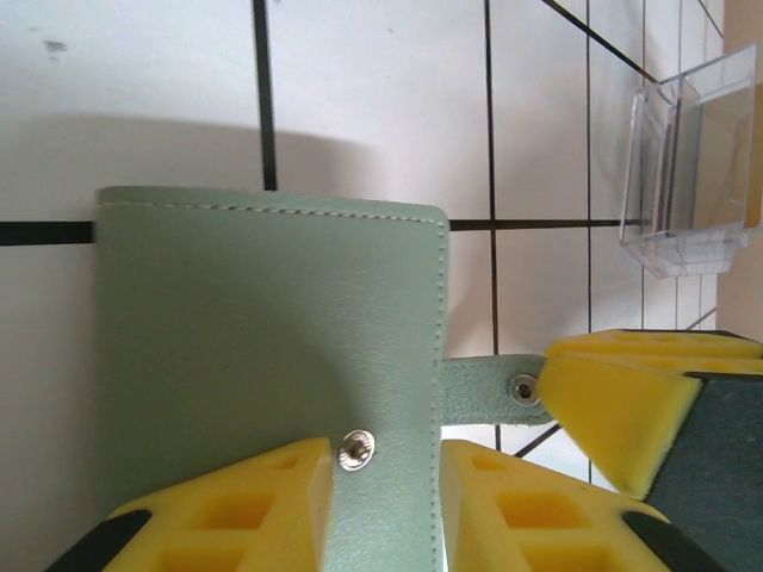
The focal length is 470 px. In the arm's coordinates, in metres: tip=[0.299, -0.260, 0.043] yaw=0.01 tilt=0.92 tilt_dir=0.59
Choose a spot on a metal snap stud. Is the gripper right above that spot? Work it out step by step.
Metal snap stud: at (355, 448)
Where the gripper would land: (362, 452)
Offset right in the picture ≈ -0.001 m
Offset up in the picture ≈ 0.001 m
Picture right, in the arm's axes = (cos(yaw), sin(yaw)) = (cos(0.01), sin(0.01)) = (1.000, 0.010)
Picture up, in the arm's axes = (-sin(yaw), cos(yaw)) = (-0.010, 1.000)
Move = offset right * picture right + offset up * picture up = -0.001 * (1.000, 0.010) + 0.001 * (-0.010, 1.000) = (-0.001, 0.001) m
Goal = tip + move = (0.299, -0.260) + (-0.001, 0.001) = (0.298, -0.259) m
Distance to move = sqrt((-0.001)^2 + 0.001^2) = 0.001 m
Lined up (within 0.02 m)? 0.001 < 0.02, so yes
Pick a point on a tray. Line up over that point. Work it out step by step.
Tray: at (698, 155)
Where the gripper would land: (362, 452)
Offset right in the picture ≈ 0.268 m
Offset up in the picture ≈ 0.112 m
Picture right, in the arm's axes = (cos(yaw), sin(yaw)) = (cos(0.01), sin(0.01)) = (1.000, 0.010)
Picture up, in the arm's axes = (-sin(yaw), cos(yaw)) = (-0.010, 1.000)
Move = offset right * picture right + offset up * picture up = 0.268 * (1.000, 0.010) + 0.112 * (-0.010, 1.000) = (0.267, 0.115) m
Goal = tip + move = (0.299, -0.260) + (0.267, 0.115) = (0.566, -0.145) m
Distance to move = sqrt(0.267^2 + 0.115^2) = 0.291 m
Lined up to begin with (within 0.02 m)? 0.291 >= 0.02, so no
